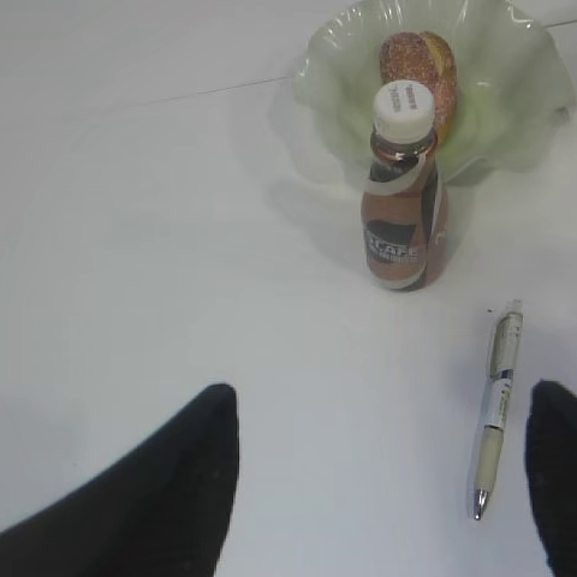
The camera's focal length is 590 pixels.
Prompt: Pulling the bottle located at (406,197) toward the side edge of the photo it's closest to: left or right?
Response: right

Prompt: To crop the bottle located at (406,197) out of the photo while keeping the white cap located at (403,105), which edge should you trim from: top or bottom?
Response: bottom

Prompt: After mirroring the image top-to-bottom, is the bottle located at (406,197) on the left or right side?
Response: right

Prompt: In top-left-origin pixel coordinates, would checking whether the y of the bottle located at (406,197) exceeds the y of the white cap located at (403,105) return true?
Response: yes

